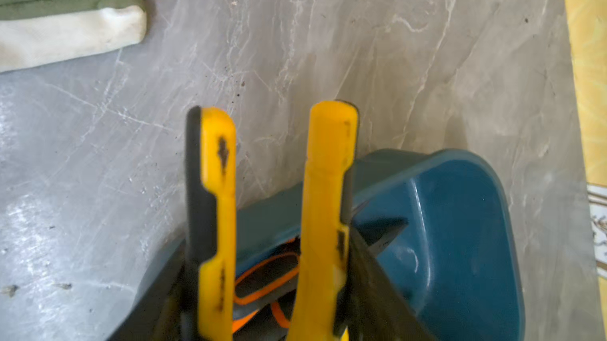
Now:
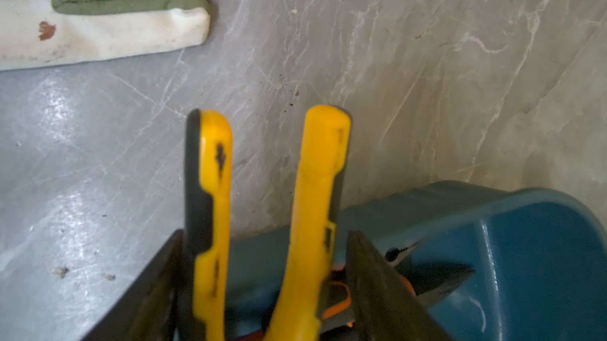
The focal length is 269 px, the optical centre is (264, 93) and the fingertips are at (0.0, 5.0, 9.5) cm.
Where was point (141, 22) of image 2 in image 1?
[69, 24]
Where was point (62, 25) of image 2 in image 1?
out of view
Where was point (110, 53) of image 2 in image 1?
[37, 59]
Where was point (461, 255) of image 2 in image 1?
[396, 210]
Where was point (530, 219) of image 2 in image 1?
[447, 174]
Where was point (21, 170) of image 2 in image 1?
out of view
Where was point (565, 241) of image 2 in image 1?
[471, 189]
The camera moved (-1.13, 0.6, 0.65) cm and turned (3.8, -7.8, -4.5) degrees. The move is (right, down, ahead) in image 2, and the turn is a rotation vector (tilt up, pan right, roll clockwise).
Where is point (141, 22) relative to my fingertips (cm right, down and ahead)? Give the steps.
Match in image 1: (69, 24)
Lens distortion: small
Without the rotation = (69, 24) rotated by (-3.8, 7.8, 4.5) degrees = (127, 35)
Shift in x = 127 − 141 = -14 px
Pixels from centre = 127 − 264 = -137 px
Depth = (focal length × move right − pixels from centre × move ahead) / shift = (269 × (-1.13) − (-137) × 0.65) / (-14) = (-303.97 − (-89.05)) / (-14) = -214.92 / (-14) = 15.4 cm
Right of the camera ≈ -7.1 cm
Down from the camera ≈ -3.8 cm
Offset = (right, down, depth) − fingertips = (-7.1, -3.8, 15.4) − (0.0, 5.0, 9.5) = (-7.1, -8.8, 5.9) cm
If I closed now, would that point be between the fingertips? no
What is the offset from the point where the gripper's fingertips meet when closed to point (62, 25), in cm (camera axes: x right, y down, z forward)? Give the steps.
Match in image 1: out of view, so can't triangulate
Depth ≈ 14.8 cm
Right of the camera ≈ -11.2 cm
Down from the camera ≈ -3.5 cm
Offset = (right, down, depth) − fingertips = (-11.2, -3.5, 14.8) − (0.0, 5.0, 9.5) = (-11.2, -8.5, 5.3) cm
If I closed now, would that point be between the fingertips? no
